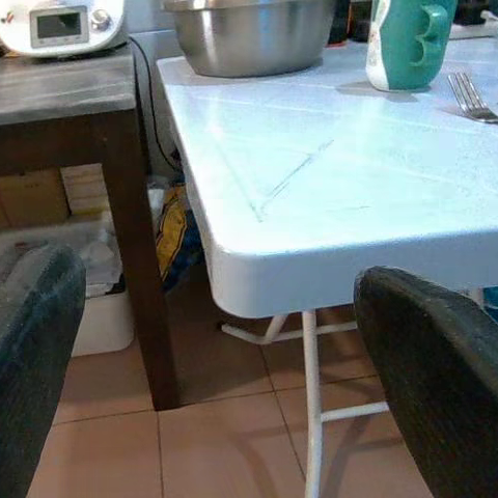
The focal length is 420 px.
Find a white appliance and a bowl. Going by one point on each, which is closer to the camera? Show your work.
White appliance: at (48, 28), depth: about 85.8 cm
Bowl: at (229, 38), depth: about 57.2 cm
Depths: 57.2 < 85.8
Closer: bowl
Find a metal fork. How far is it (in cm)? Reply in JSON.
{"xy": [467, 95], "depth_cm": 37.4}
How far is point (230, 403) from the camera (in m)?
0.979
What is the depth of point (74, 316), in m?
0.093
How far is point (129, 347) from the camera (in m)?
1.159
